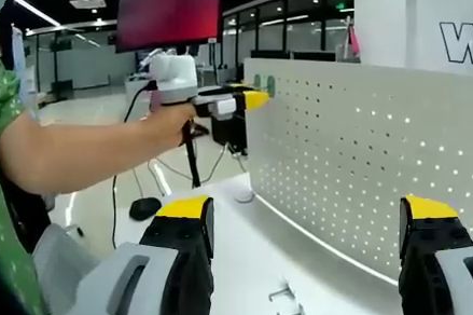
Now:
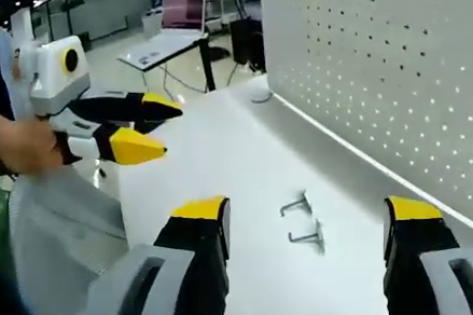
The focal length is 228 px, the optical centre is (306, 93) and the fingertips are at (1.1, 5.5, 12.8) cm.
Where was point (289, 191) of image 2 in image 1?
[274, 281]
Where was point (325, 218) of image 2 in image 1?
[307, 303]
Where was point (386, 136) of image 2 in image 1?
[366, 235]
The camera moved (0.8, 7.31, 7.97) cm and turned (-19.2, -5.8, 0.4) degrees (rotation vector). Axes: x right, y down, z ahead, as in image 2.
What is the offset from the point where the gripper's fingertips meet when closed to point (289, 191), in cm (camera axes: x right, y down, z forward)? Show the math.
Same point in image 1: (274, 281)
Lens distortion: too large to triangulate
Depth by eye ≈ 31.4 cm
Right of the camera ≈ -2.5 cm
Down from the camera ≈ 14.4 cm
Offset = (right, down, depth) − fingertips = (-2.5, 14.4, 31.4) − (1.1, 5.5, 12.8) = (-3.6, 8.9, 18.6) cm
Is that point where the fingertips would close? no
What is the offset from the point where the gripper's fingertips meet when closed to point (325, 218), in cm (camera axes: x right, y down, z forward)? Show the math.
Same point in image 1: (307, 303)
Lens distortion: too large to triangulate
Depth by eye ≈ 27.2 cm
Right of the camera ≈ 2.5 cm
Down from the camera ≈ 16.7 cm
Offset = (right, down, depth) − fingertips = (2.5, 16.7, 27.2) − (1.1, 5.5, 12.8) = (1.4, 11.2, 14.4) cm
Is that point where the fingertips would close? no
